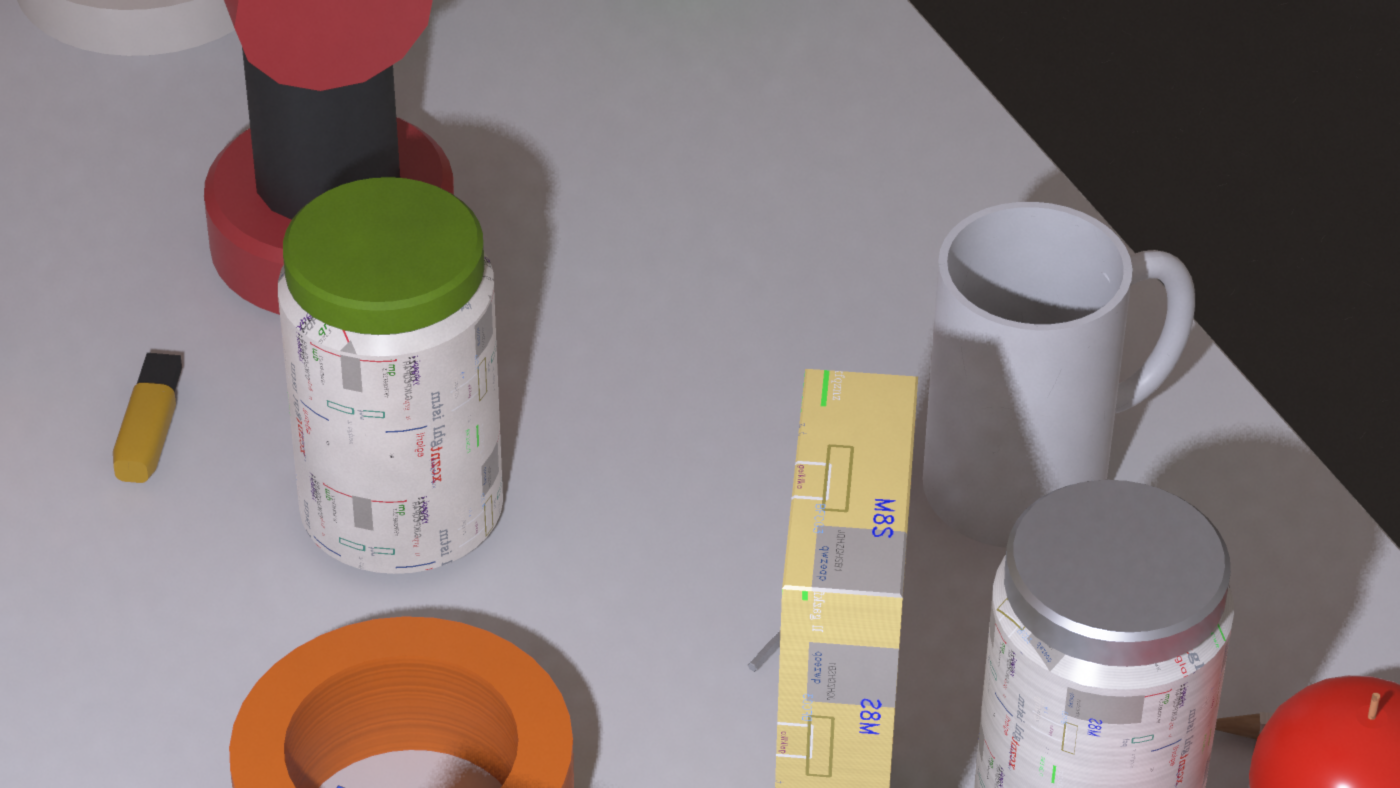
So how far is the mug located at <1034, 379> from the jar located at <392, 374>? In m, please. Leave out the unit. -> 0.22
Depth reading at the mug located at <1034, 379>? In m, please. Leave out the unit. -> 1.23
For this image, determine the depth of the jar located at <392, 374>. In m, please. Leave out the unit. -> 1.21
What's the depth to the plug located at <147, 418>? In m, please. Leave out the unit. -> 1.32
